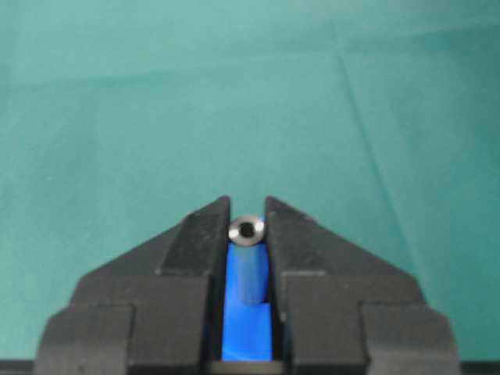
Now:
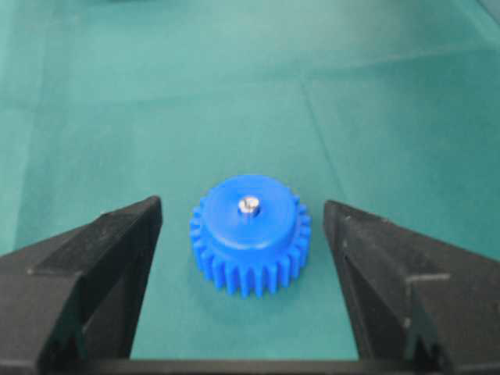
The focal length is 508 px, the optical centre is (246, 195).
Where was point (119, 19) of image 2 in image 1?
out of view
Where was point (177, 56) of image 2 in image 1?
[166, 11]
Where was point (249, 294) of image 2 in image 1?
out of view
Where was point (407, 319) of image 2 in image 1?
on the gripper
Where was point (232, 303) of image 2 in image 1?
out of view
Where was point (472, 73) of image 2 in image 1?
out of view
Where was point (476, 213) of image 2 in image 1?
out of view
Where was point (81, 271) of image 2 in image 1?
on the gripper
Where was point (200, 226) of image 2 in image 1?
hidden
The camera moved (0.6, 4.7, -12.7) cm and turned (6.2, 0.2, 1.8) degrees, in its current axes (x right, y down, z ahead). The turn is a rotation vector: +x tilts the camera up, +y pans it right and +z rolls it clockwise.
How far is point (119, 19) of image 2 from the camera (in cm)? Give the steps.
Match in image 1: out of view, so can't triangulate
Depth ≈ 53.8 cm
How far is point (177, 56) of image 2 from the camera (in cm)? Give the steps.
Match in image 1: (166, 11)
Lens distortion: small
Corrected for the turn = (166, 11) rotated by (-6.2, -0.2, -1.8) degrees = (162, 73)
Parallax in y = 73 - 56 = 17 px
Pixels from centre = 73 - 195 = -122 px
Depth = (focal length * move down - pixels from centre * move ahead) / parallax = (508 * 4.7 - (-122) * (-12.7)) / 17 = (2387.6 - 1549.4) / 17 = 838.2 / 17 = 49.3 cm
